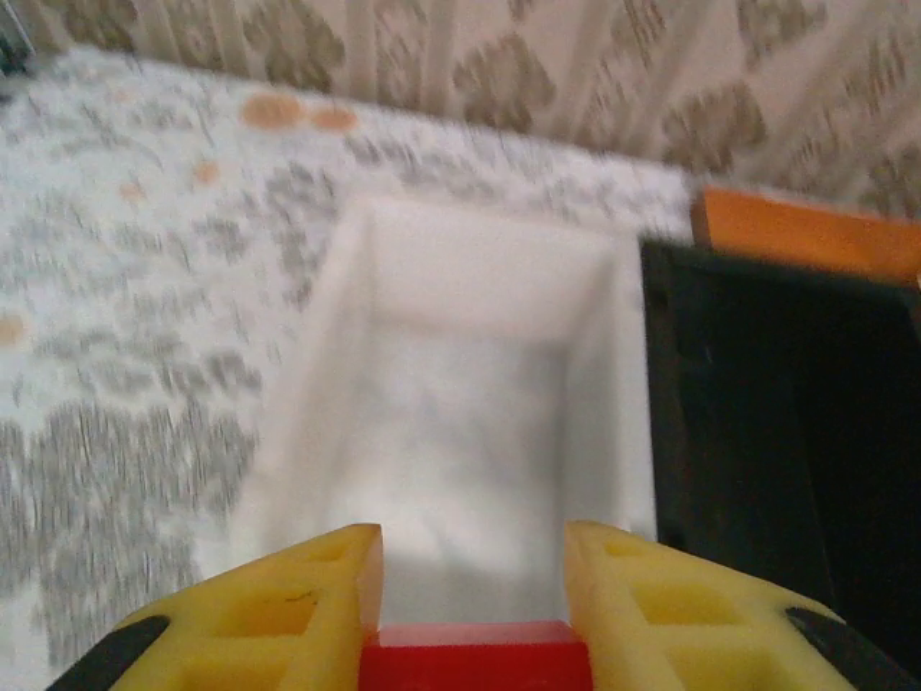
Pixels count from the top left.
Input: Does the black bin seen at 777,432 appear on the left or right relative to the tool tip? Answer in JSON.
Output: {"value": "right"}
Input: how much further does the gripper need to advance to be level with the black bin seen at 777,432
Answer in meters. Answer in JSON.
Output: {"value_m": 0.159}
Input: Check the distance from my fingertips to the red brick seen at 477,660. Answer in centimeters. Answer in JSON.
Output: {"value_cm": 2.2}
